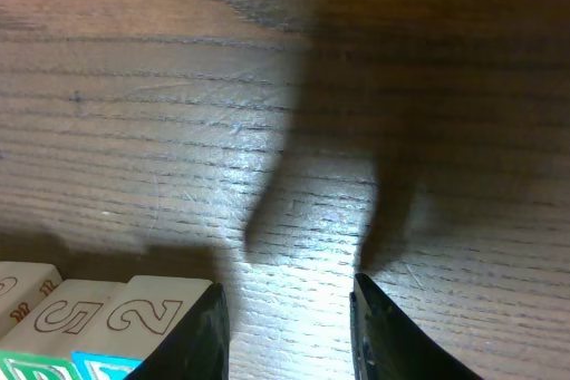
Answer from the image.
**How far left/right, up/down and in/out from the fingertips is the blue-edged block? A rough figure will do. Say it as you would aloud.**
Left by five centimetres, down by one centimetre, back by one centimetre

